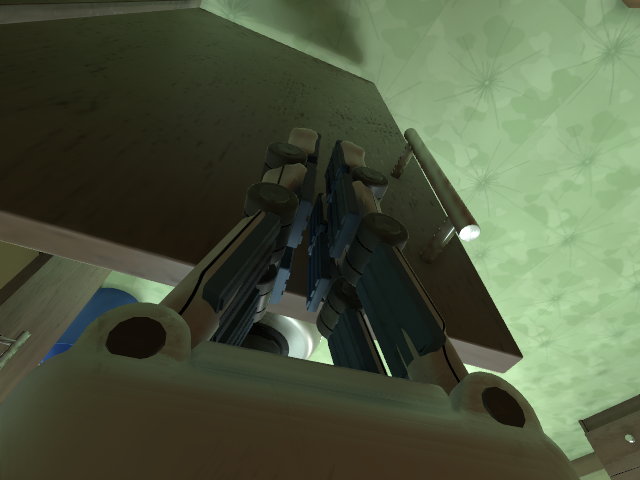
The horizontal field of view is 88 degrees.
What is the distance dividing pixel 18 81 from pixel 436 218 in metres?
0.31

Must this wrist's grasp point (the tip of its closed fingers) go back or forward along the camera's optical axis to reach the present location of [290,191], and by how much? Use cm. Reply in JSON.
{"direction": "back", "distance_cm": 5.0}

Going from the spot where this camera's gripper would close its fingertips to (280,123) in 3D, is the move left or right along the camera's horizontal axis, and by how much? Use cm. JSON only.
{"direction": "left", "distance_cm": 3.5}

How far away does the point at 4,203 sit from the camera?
0.441ft

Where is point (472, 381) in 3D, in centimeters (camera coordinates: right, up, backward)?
(2.8, -2.6, -6.2)

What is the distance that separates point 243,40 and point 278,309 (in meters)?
0.58

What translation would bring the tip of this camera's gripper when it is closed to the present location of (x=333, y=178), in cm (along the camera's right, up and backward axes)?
(0.9, 0.7, 1.3)

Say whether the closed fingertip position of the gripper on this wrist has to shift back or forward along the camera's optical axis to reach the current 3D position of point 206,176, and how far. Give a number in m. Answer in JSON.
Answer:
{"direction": "forward", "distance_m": 0.056}

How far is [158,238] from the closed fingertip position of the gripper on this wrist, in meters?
0.07

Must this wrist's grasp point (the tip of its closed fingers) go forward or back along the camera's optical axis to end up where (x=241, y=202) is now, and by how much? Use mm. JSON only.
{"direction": "forward", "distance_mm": 49}

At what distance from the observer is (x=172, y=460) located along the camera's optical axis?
0.04 m

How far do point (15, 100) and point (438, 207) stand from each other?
31.1 centimetres

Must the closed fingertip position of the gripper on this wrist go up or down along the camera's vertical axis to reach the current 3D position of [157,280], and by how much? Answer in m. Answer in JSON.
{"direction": "down", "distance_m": 0.036}

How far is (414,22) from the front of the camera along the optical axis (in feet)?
2.49

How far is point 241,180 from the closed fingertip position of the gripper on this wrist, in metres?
0.09

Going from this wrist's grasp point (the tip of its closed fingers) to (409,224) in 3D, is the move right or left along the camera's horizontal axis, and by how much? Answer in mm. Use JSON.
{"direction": "right", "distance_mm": 72}

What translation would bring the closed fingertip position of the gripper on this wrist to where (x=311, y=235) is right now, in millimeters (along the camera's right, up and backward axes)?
(-1, -15, -11)

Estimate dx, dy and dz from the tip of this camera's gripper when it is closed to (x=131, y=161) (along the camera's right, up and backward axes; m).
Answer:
(-0.103, 0.027, -0.040)

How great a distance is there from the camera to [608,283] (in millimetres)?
1219

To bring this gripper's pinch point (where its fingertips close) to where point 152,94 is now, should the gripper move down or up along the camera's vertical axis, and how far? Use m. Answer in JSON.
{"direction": "up", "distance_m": 0.099}
